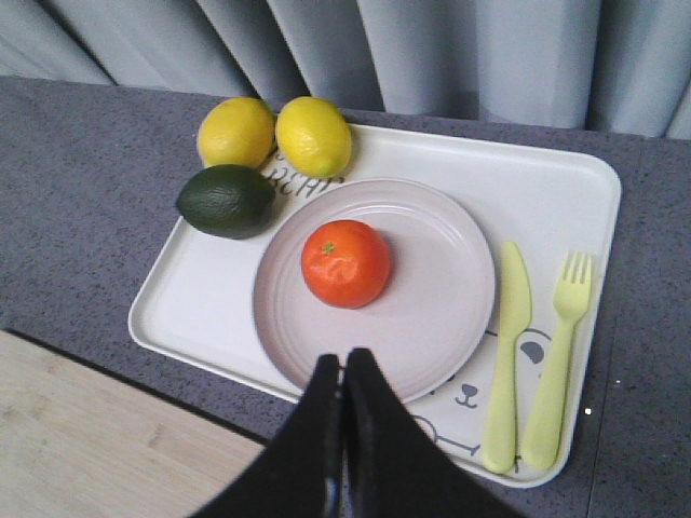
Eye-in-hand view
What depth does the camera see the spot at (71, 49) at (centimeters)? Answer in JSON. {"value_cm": 63.2}
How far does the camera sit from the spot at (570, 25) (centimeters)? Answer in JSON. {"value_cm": 37.2}
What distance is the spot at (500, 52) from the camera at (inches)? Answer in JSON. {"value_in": 16.9}
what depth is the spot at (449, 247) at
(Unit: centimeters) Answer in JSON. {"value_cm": 43.6}
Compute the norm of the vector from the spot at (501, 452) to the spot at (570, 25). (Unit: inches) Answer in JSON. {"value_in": 11.6}
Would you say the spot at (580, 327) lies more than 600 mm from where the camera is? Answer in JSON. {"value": false}
